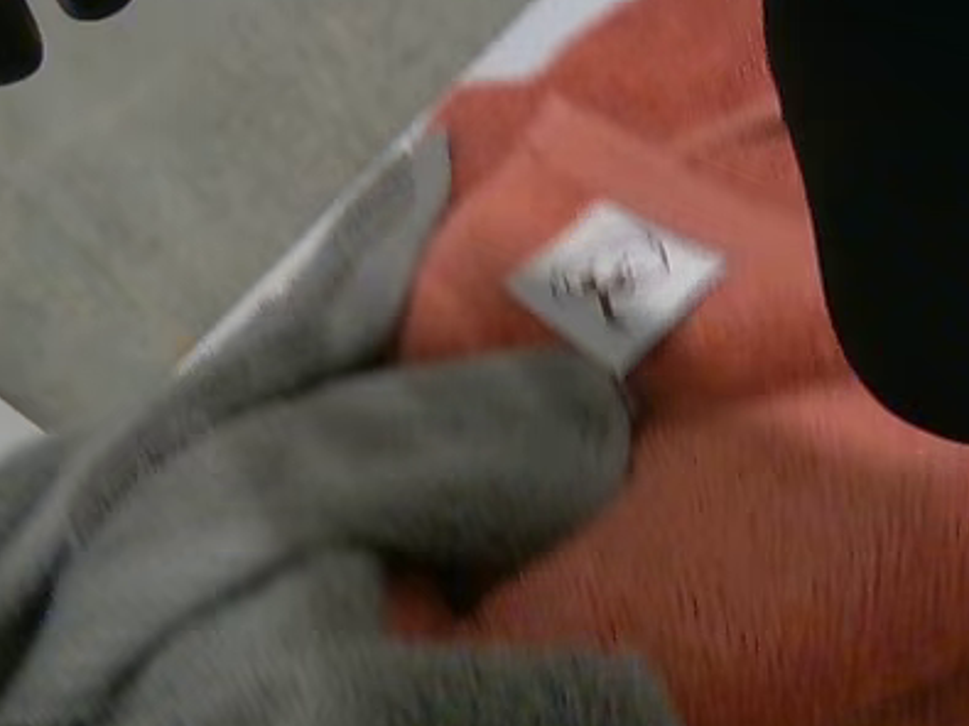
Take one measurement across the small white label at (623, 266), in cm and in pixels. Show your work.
Real size ≈ 3.4 cm
Endpoints: (565, 338), (657, 226)
Apparent size = sqrt((657 - 565)^2 + (338 - 226)^2) = 145 px
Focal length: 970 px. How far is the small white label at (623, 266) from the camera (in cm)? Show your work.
Distance = focal length * real size / apparent size = 970 * 3.4 / 145 = 22.7 cm
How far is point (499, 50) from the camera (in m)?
0.53
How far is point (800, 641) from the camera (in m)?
0.14
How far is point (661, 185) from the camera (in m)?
0.23
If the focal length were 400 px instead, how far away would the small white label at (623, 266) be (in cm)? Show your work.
Distance = focal length * real size / apparent size = 400 * 3.4 / 145 = 9.4 cm
